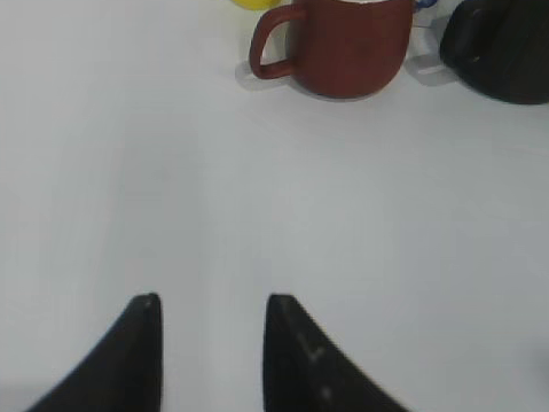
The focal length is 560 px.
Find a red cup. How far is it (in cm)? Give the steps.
Position in the image: (347, 22)
Opposite edges: (289, 4), (410, 39)
Apparent span = √((410 − 289)² + (39 − 4)²) = 126 px
Physical span ≈ 8.9 cm
Depth = focal length × physical span / apparent span = 560 × 8.9 / 126 = 39.6 cm
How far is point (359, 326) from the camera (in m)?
0.303
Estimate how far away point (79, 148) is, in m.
0.404
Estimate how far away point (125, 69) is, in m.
0.465
